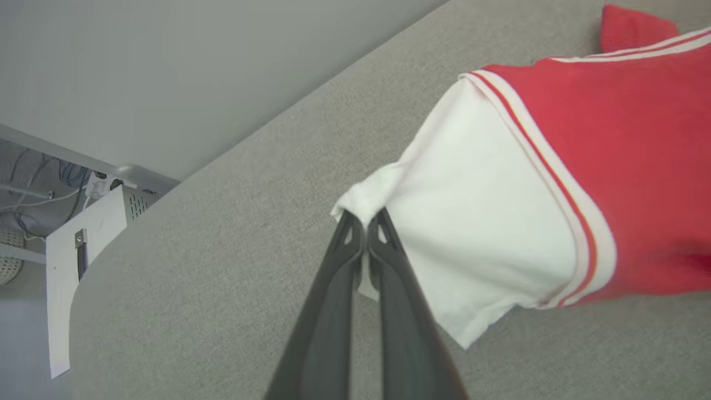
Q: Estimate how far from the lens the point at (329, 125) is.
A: approximately 10.6 in
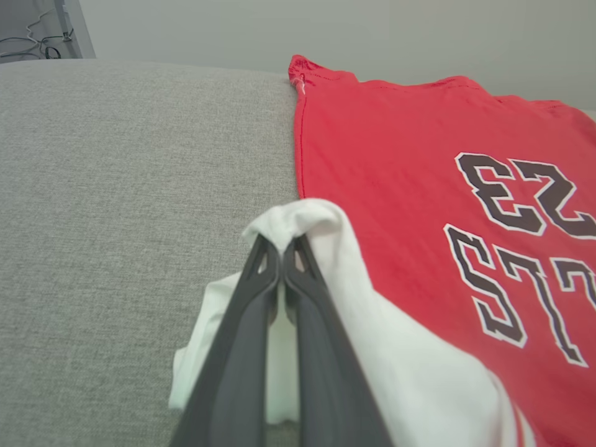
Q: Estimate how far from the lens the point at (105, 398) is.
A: approximately 4.5 in
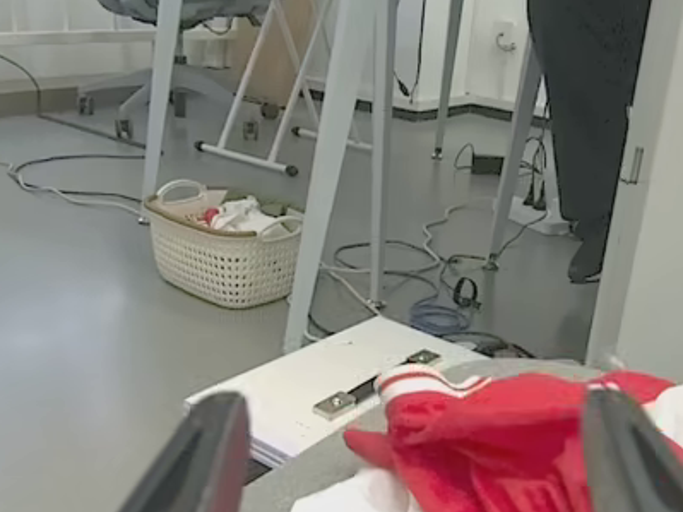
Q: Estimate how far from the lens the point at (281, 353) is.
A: approximately 55.3 in
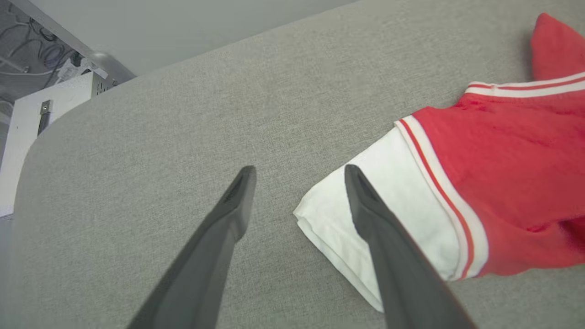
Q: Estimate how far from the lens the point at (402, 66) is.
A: approximately 9.0 in
